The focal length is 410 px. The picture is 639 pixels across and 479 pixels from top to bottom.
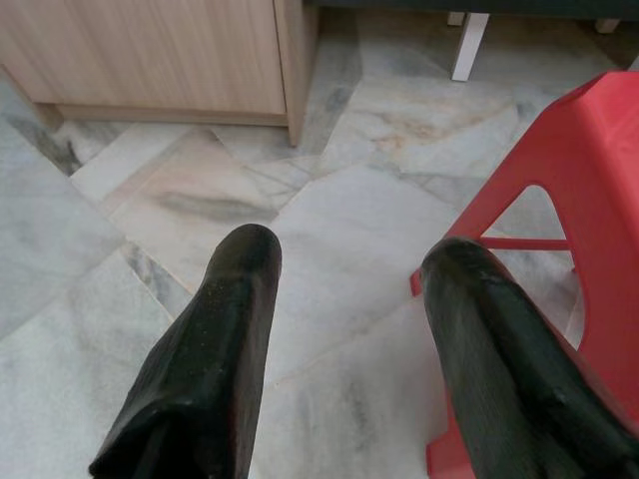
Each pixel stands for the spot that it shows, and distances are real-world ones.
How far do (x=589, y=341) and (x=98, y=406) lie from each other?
0.632 metres

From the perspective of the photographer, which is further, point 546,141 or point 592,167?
point 546,141

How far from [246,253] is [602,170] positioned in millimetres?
272

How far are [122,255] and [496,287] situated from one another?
0.760m

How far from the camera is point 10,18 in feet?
2.158

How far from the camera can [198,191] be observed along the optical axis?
2.614 feet

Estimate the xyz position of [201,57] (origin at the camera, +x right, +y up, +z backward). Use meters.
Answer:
(-0.206, 0.307, -0.686)

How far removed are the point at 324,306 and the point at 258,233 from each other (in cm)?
57.5

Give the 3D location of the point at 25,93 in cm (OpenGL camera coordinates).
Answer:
(-59.7, 28.8, -80.4)

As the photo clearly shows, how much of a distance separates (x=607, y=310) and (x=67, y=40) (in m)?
0.847

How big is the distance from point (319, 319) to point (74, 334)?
40.0 centimetres

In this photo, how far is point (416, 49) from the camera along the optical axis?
101.4 centimetres

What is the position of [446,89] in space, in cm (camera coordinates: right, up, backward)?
(29.6, 34.4, -93.4)

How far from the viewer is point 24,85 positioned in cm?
78.6

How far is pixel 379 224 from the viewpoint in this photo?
74.7 cm

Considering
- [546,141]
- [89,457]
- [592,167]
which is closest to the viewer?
[592,167]

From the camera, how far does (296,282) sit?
68.4 centimetres

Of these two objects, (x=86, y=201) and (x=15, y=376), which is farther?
(x=86, y=201)

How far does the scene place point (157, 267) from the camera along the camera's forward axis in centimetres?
70.8

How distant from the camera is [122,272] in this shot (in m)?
0.705

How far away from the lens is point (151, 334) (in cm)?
64.4

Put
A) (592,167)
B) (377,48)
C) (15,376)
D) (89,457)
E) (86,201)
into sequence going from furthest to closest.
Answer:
1. (377,48)
2. (86,201)
3. (15,376)
4. (89,457)
5. (592,167)

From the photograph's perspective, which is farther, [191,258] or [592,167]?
[191,258]
